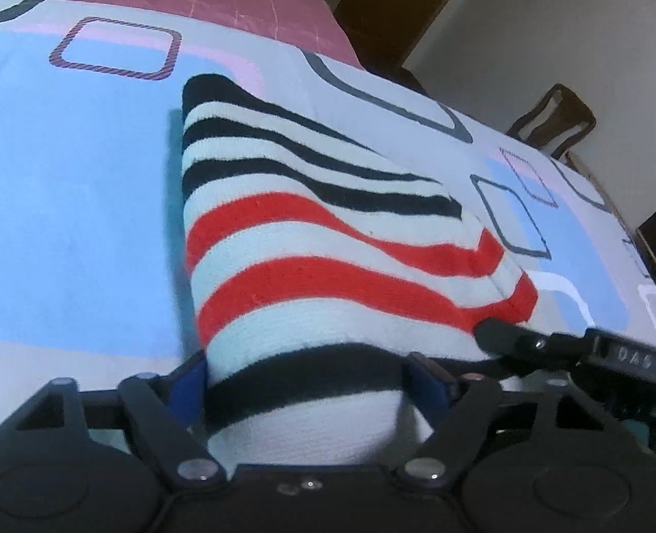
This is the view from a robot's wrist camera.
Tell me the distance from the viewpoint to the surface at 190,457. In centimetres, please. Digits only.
6.0
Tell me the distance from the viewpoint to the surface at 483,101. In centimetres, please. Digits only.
242.7
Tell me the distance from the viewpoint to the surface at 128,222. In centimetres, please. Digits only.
16.5
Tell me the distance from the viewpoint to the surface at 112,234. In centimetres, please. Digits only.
15.7
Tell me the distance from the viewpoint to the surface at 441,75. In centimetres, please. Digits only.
280.2
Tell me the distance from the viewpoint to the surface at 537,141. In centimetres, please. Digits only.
202.7
